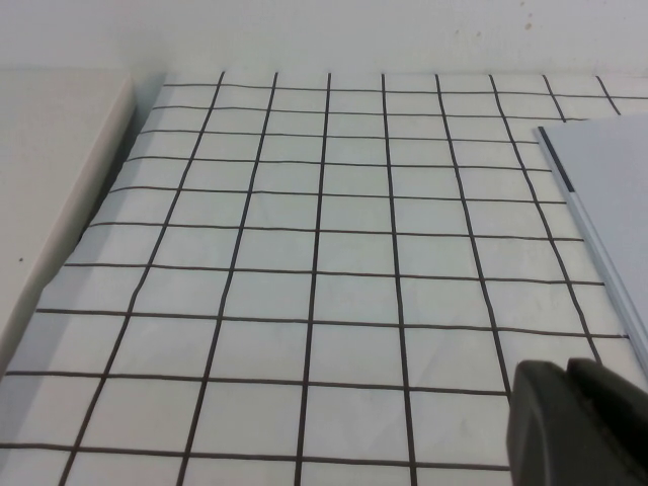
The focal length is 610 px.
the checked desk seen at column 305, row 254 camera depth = 38.2 centimetres
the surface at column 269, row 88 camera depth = 56.0 centimetres
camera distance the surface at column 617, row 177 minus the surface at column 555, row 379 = 34.3 centimetres
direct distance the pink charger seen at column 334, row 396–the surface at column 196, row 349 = not in view
